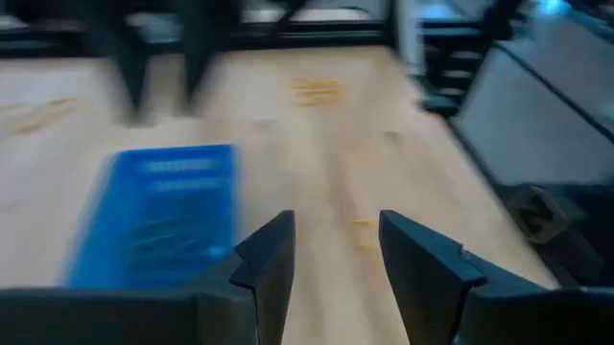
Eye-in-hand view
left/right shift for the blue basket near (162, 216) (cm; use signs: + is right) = -15
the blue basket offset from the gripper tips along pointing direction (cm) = 17
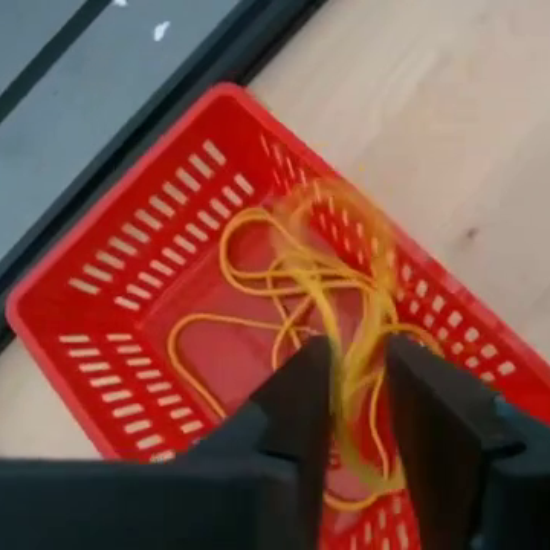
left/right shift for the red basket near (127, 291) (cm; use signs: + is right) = -9
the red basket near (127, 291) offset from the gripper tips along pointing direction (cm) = 9
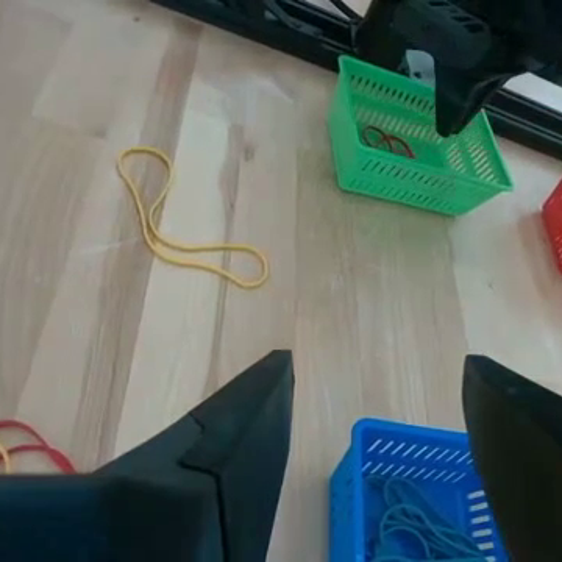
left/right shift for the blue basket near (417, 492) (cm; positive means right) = 4
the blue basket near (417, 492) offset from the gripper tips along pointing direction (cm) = 14
